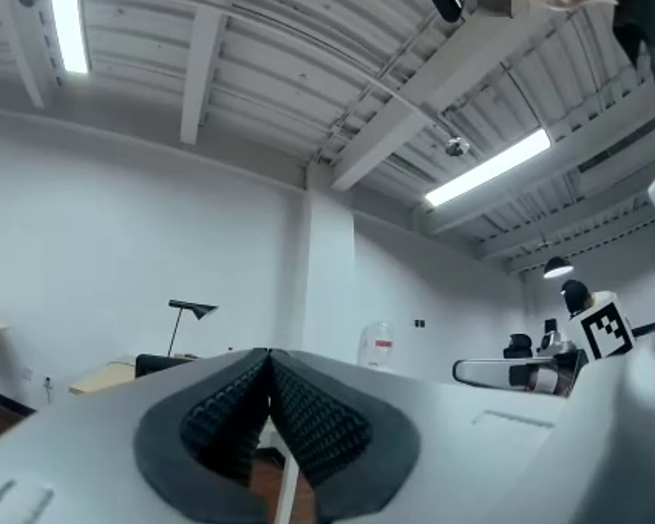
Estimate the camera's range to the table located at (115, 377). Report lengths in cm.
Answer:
The depth is 76.1 centimetres.
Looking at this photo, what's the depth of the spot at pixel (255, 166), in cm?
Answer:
Looks like 218.8 centimetres.
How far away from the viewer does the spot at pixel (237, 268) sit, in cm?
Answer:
Maybe 195.9 centimetres.
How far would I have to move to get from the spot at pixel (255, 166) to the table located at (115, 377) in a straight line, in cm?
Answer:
Around 216.8 centimetres, point to point.
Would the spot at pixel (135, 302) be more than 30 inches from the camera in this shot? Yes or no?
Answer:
Yes.
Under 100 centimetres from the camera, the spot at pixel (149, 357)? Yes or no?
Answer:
Yes.
